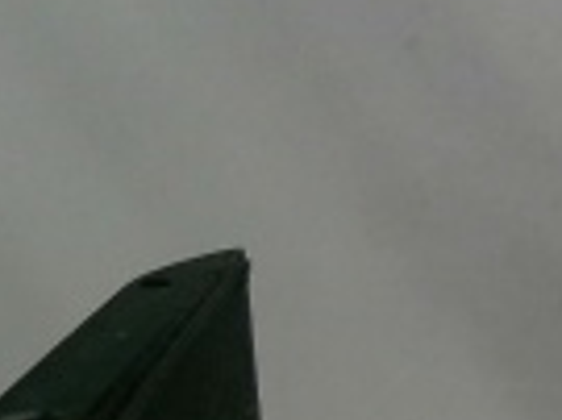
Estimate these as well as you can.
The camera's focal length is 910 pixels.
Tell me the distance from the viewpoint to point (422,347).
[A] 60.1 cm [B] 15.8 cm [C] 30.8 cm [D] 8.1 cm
B
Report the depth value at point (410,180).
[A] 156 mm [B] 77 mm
A
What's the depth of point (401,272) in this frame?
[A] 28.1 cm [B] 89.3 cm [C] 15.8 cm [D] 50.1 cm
C
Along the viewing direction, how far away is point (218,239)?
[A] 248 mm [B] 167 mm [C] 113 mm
B
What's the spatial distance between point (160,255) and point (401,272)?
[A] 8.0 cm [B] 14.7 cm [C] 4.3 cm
C
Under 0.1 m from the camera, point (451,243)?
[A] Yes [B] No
B
